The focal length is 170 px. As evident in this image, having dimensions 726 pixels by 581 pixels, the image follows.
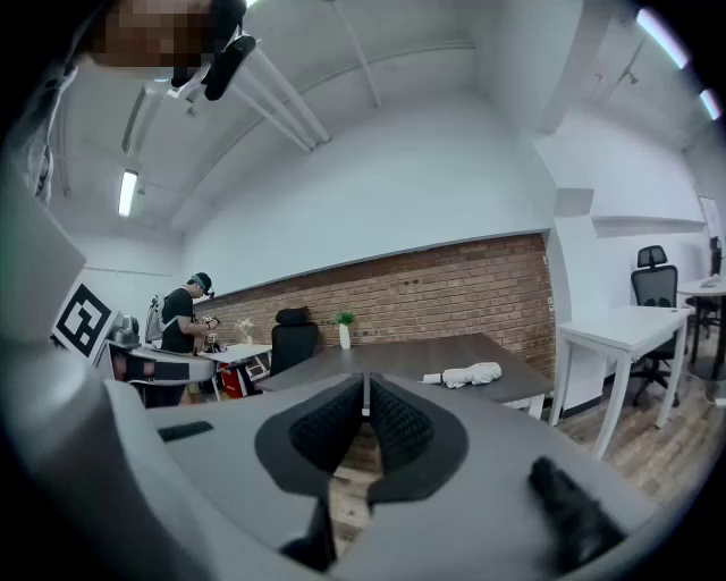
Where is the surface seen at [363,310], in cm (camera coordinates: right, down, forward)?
(-2.2, 17.8, 142.6)

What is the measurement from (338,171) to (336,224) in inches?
21.99

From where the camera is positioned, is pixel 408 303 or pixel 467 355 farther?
pixel 408 303

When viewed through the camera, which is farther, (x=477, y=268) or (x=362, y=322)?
(x=362, y=322)

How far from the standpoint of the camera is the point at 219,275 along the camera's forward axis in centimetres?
200.2

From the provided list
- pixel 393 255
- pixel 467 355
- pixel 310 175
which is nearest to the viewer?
pixel 467 355

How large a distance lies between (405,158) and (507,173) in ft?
2.78

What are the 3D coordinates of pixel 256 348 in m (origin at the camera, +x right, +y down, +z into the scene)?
(-1.181, 0.646, 1.611)

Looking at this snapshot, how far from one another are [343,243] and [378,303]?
0.57 metres

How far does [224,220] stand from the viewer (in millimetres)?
2062

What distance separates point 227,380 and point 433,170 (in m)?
3.32

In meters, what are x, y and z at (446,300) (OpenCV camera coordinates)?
(0.604, 0.082, 1.218)

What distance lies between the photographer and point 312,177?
1.52 m

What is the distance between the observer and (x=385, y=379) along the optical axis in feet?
0.32

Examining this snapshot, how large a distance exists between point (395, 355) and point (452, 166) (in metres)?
1.48

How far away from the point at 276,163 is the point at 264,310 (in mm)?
1849

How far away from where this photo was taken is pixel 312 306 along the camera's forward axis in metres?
1.59

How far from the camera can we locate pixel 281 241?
5.230 feet

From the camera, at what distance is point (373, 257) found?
130.1 centimetres

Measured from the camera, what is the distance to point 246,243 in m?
1.80

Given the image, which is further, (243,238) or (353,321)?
(243,238)

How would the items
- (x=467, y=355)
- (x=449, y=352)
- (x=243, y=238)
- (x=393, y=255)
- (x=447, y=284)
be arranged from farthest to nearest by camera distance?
(x=243, y=238)
(x=393, y=255)
(x=447, y=284)
(x=449, y=352)
(x=467, y=355)

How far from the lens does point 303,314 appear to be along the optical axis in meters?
1.47
